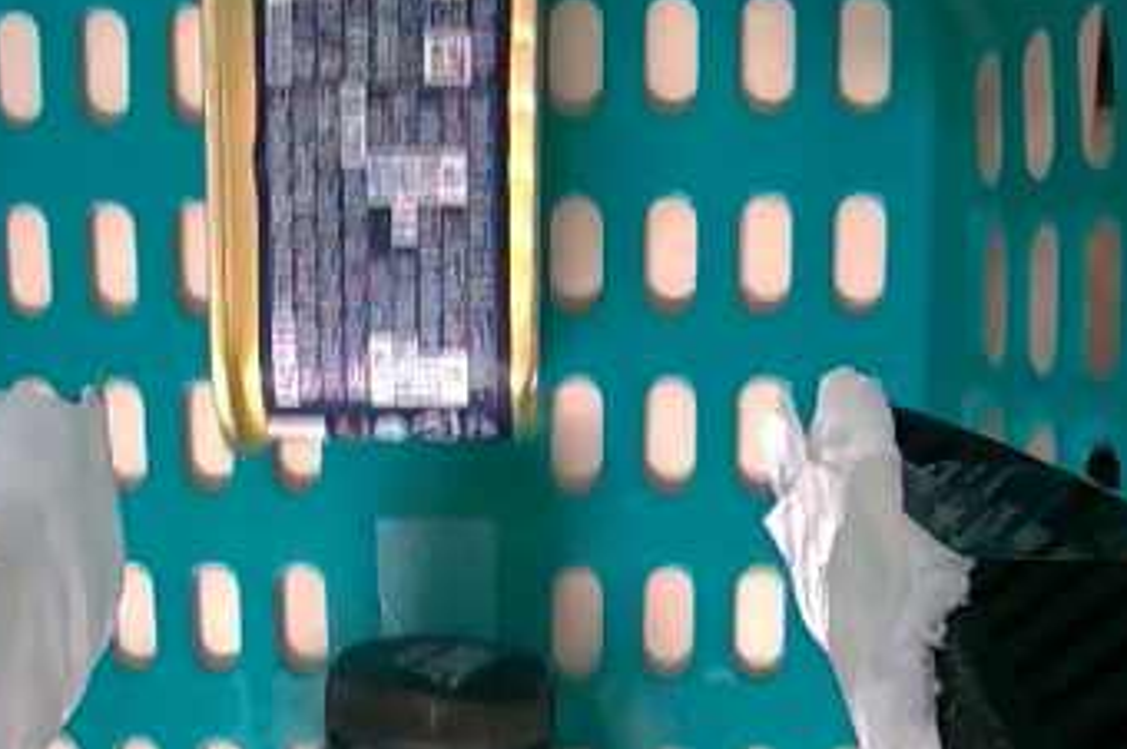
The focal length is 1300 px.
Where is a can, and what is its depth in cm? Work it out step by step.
Position in the image: (376, 147)
Edges: (206, 136), (534, 131)
Size in the image = sqrt((534 - 206)^2 + (136 - 131)^2) = 328 px
True size: about 5.1 cm
Depth = focal length * true size / size in the image = 1300 * 5.1 / 328 = 20.2 cm
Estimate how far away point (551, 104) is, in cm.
24.8
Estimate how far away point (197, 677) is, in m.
0.269
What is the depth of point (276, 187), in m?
0.201
